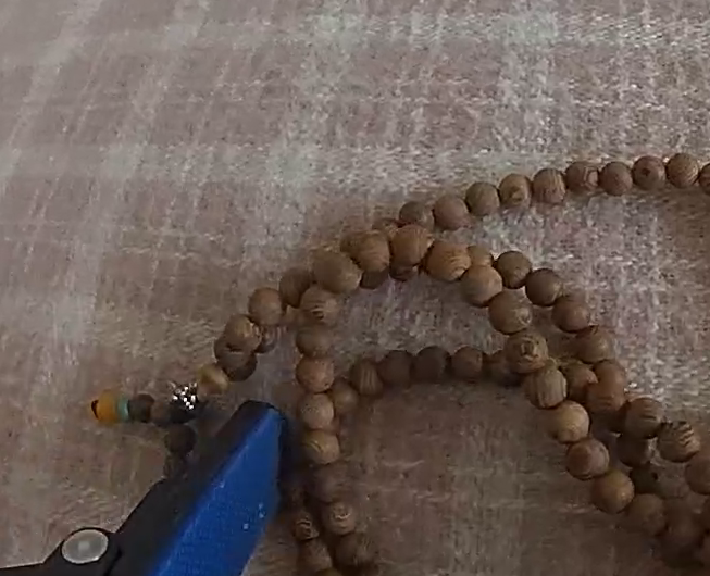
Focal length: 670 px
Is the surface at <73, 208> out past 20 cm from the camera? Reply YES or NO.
NO

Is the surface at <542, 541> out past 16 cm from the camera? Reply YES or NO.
NO

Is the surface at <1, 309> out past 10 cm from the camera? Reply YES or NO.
YES

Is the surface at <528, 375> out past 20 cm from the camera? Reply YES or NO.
NO

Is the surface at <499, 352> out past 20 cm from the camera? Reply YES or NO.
NO

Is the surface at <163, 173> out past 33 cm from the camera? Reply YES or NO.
NO

